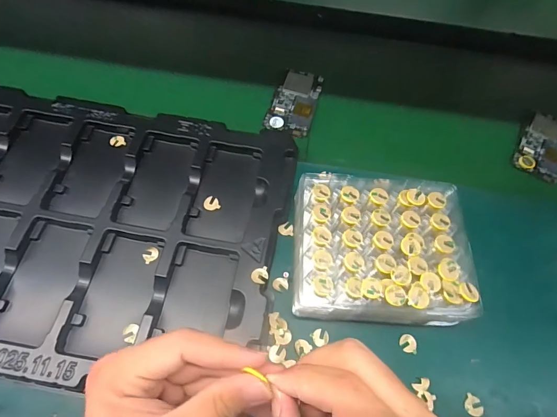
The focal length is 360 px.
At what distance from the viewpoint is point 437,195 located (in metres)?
0.398

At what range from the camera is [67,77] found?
638 millimetres

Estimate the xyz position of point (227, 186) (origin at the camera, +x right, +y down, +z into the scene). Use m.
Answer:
(-0.064, -0.027, 0.450)

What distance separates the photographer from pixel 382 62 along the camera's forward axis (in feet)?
2.510

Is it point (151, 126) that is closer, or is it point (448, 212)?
point (448, 212)

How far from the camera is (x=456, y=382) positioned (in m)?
0.367

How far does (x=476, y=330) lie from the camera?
0.404m

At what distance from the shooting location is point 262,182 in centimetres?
44.8

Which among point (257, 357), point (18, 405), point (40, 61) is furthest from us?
point (40, 61)

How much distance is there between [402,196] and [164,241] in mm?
268

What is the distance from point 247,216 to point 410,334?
0.222 meters

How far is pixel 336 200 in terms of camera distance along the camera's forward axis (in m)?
0.396

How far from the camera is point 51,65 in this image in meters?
0.614

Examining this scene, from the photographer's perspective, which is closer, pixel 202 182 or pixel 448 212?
pixel 448 212

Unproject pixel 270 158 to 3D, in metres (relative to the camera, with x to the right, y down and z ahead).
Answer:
(-0.010, -0.064, 0.458)

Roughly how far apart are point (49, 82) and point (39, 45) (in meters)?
0.128

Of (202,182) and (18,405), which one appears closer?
(18,405)

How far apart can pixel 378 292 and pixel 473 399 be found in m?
0.153

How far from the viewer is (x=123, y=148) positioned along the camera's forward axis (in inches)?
18.29

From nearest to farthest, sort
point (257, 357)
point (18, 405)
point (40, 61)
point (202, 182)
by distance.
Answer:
point (257, 357) → point (18, 405) → point (202, 182) → point (40, 61)

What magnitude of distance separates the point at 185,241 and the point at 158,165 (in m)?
0.117

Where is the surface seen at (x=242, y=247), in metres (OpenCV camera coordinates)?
(-0.040, 0.044, 0.401)

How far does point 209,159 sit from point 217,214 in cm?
8.1
